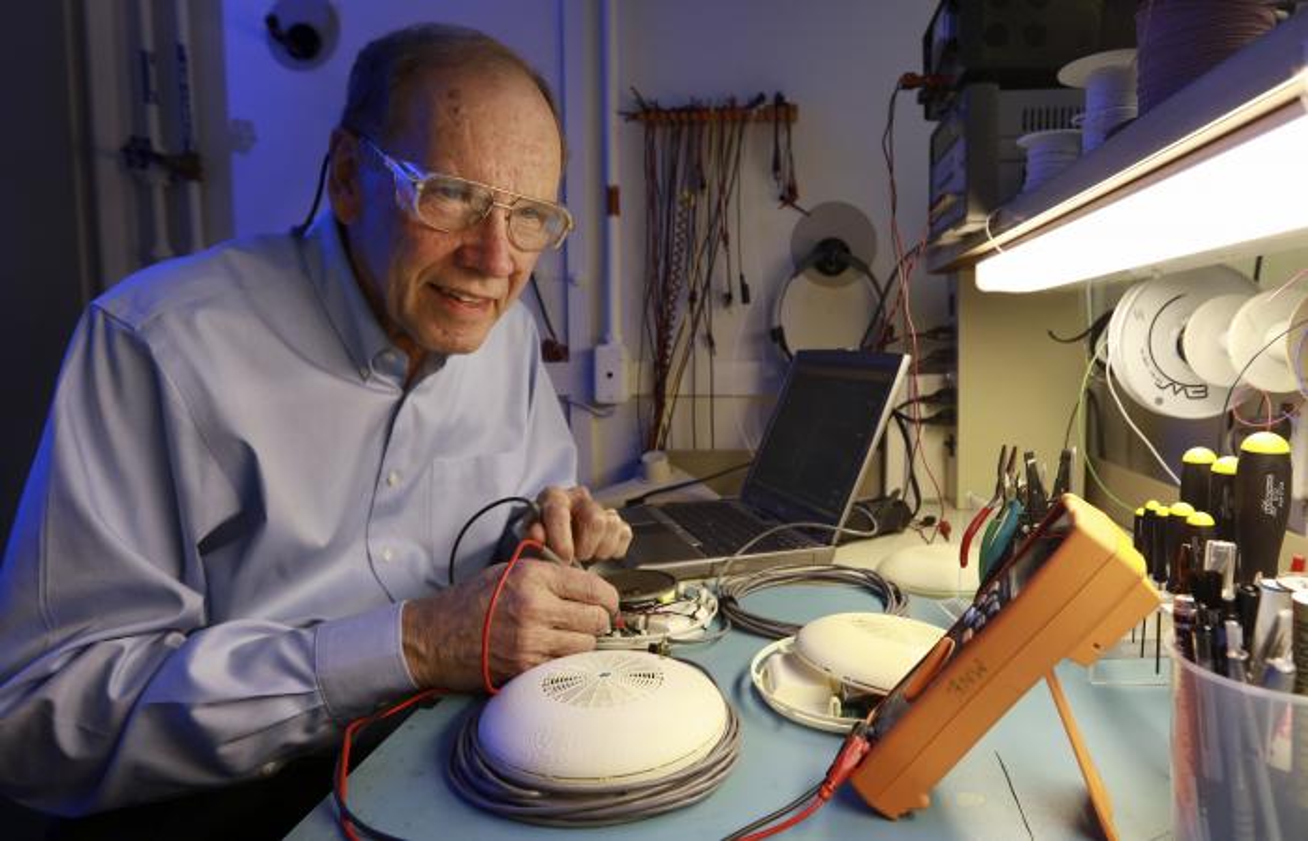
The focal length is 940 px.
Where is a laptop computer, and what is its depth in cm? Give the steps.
Position in the image: (783, 473)
Endpoints: (675, 574), (907, 357)
Size in pixels = sqrt((907 - 675)^2 + (574 - 357)^2) = 318 px
Physical size ≈ 48.8 cm
Depth = focal length * physical size / size in pixels = 940 * 48.8 / 318 = 144.3 cm
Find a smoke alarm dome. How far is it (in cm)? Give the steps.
Position in the image: (602, 720)
Endpoints: (477, 731), (725, 709)
Size in pixels = sqrt((725 - 477)^2 + (731 - 709)^2) = 249 px
Physical size ≈ 19.6 cm
Depth = focal length * physical size / size in pixels = 940 * 19.6 / 249 = 74.0 cm
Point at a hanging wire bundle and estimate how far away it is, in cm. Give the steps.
Position in the image: (694, 232)
Endpoints: (653, 449), (720, 105)
Size in pixels = sqrt((720 - 653)^2 + (449 - 105)^2) = 350 px
Physical size ≈ 80.3 cm
Depth = focal length * physical size / size in pixels = 940 * 80.3 / 350 = 215.7 cm
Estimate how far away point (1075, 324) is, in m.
1.592
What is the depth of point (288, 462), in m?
1.101
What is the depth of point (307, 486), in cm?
111.5
